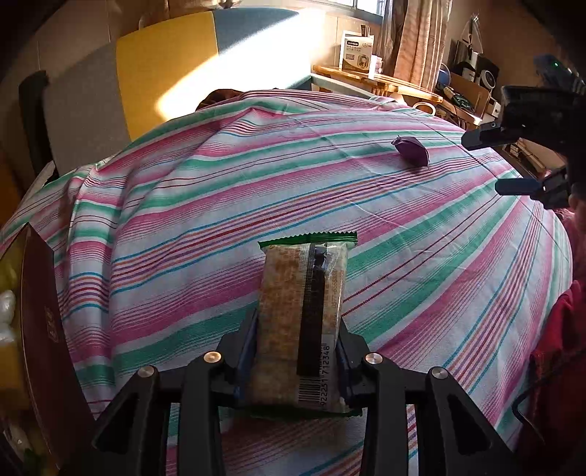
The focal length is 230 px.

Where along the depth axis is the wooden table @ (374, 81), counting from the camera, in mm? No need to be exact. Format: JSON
{"estimate_mm": 659}
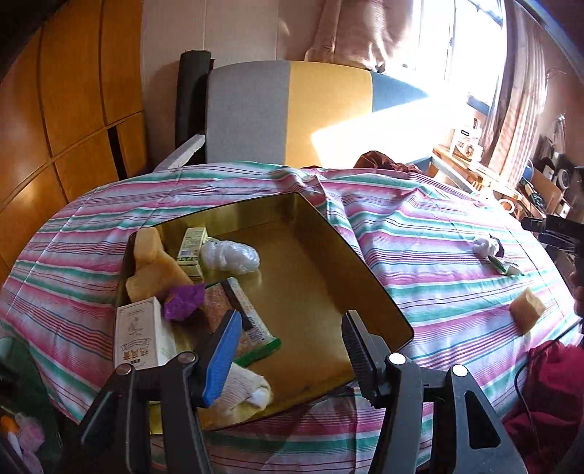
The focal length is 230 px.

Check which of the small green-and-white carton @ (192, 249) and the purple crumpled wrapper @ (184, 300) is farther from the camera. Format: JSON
{"estimate": "small green-and-white carton"}
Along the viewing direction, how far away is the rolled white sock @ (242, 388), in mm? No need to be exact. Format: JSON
{"estimate_mm": 146}
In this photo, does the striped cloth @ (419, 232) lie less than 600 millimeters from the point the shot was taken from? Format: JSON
{"estimate": true}
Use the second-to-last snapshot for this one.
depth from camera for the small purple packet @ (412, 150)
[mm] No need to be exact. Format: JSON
{"estimate_mm": 239}
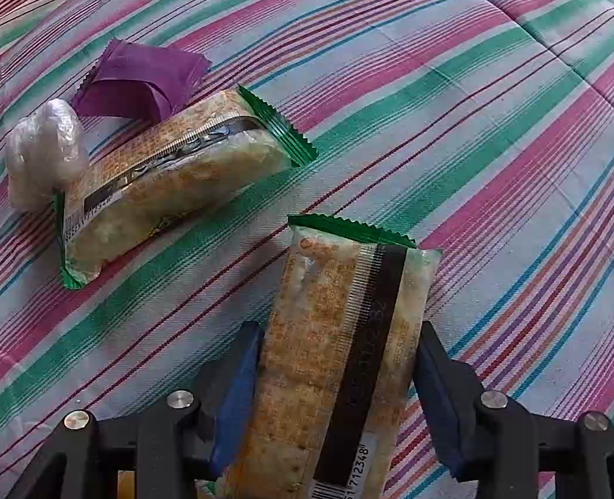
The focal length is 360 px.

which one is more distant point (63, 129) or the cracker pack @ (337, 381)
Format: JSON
{"estimate": "point (63, 129)"}
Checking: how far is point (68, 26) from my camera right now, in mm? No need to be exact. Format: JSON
{"estimate_mm": 206}
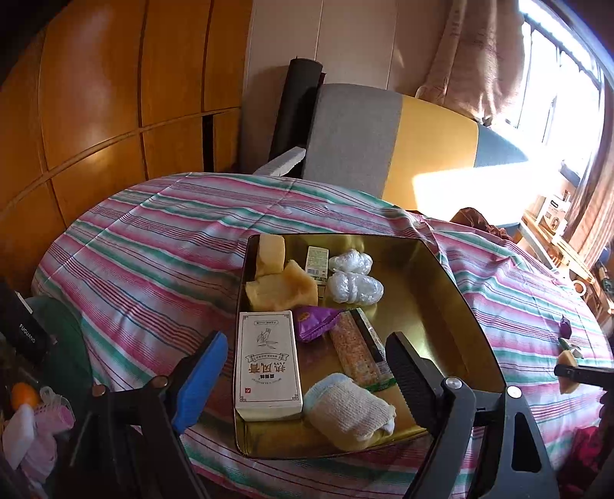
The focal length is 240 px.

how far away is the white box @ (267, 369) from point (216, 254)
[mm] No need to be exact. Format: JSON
{"estimate_mm": 239}
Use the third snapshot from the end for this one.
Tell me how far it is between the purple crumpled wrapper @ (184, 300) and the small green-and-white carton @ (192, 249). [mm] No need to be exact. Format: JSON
{"estimate_mm": 91}
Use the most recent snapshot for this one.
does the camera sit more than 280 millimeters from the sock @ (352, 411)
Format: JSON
{"estimate": false}
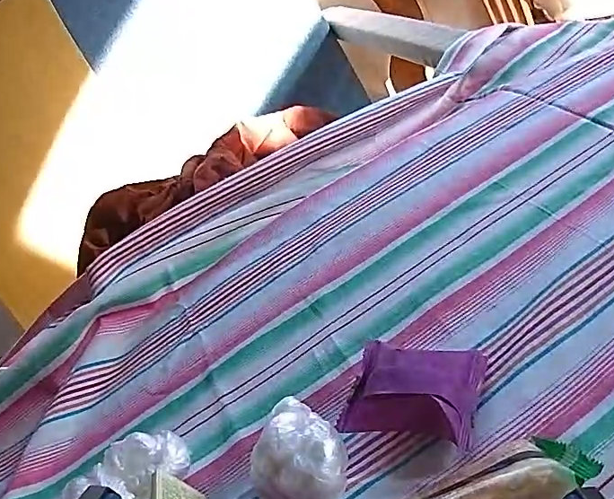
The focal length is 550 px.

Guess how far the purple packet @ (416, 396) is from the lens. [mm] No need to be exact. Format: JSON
{"estimate_mm": 233}
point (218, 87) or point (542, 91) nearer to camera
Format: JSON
{"estimate": "point (542, 91)"}
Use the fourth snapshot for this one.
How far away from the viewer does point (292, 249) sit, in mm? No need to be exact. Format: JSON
{"estimate_mm": 343}
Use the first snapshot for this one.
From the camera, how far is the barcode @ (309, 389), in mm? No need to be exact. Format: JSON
{"estimate_mm": 82}
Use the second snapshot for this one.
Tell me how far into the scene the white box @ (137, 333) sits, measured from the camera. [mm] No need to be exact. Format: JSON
{"estimate_mm": 164}
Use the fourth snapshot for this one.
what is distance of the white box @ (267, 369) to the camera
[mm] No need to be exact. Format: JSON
{"estimate_mm": 177}
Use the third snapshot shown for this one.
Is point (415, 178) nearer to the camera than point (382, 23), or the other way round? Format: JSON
{"estimate": "point (415, 178)"}
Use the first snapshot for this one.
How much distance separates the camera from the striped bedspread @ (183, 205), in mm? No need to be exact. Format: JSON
{"estimate_mm": 185}
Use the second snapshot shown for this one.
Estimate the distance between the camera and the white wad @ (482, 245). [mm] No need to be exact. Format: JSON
{"estimate_mm": 353}
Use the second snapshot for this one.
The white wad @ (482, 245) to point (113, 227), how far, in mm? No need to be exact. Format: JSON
{"estimate_mm": 787}
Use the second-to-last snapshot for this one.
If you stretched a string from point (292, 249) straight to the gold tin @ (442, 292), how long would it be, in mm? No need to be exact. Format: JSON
{"estimate_mm": 230}
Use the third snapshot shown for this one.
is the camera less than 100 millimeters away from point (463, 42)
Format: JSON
{"estimate": false}
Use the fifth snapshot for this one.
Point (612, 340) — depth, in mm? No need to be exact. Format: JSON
{"estimate_mm": 233}
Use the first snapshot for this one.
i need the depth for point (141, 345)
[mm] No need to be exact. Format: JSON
{"estimate_mm": 107}
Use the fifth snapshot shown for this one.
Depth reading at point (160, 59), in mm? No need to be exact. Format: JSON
{"estimate_mm": 867}
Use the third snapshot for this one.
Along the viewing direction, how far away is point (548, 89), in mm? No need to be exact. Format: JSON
{"estimate_mm": 160}
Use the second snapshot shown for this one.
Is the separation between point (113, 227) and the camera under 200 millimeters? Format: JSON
{"estimate": false}
